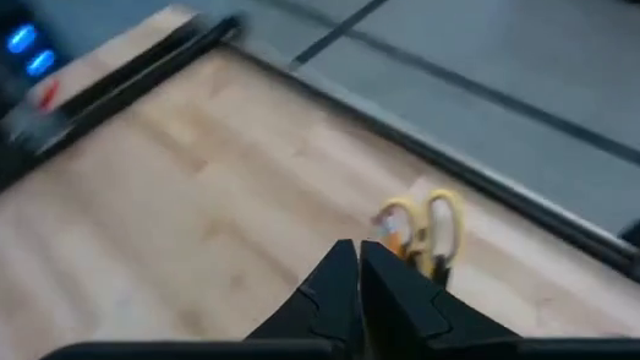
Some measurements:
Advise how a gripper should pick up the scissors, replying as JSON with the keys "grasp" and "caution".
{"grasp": "close the jaws gently around one of the handle loops", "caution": "keep clear of the blades and don't let the scissors swing open"}
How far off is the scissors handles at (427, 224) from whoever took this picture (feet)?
As far as I can tell, the scissors handles at (427, 224) are 1.6 feet from the camera.
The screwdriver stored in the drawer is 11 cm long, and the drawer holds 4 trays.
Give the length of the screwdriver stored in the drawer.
11 cm
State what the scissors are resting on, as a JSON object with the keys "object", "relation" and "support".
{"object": "scissors", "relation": "on", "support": "light wooden tabletop"}
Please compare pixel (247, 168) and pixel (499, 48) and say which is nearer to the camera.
In the comparison between pixel (247, 168) and pixel (499, 48), the closer to the camera is pixel (247, 168).
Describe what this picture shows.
A blurry, tilted view over a light wooden table with a dark edge shows yellow-handled scissors just beyond a black gripper, with a grey floor past the table and blue lights at the upper left.
